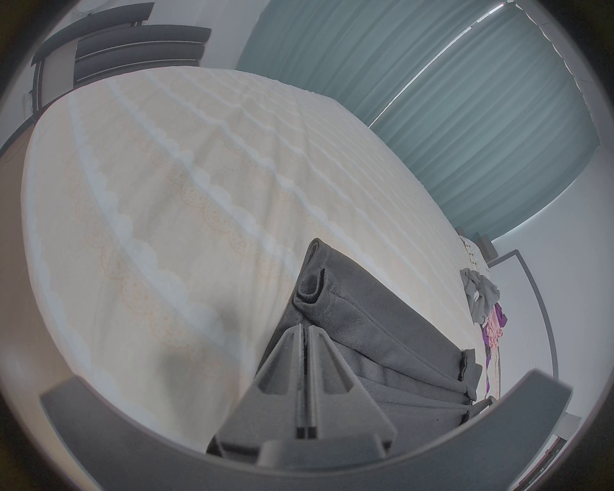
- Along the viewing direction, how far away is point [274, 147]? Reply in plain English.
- It's about 8.2 in away.
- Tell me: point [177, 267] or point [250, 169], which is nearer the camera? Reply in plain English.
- Point [177, 267].
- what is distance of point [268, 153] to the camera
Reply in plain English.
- Around 7.6 in.
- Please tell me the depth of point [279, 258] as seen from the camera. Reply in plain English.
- Looks like 5.3 in.
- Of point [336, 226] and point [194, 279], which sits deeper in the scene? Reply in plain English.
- I'd go with point [336, 226].
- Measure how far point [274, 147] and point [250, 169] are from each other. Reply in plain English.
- It comes to 2.8 in.
